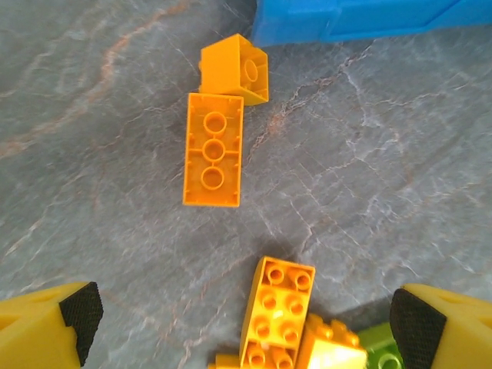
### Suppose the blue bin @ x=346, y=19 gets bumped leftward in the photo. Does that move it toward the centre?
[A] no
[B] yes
[B] yes

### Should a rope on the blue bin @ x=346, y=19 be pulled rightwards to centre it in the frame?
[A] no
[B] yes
[A] no

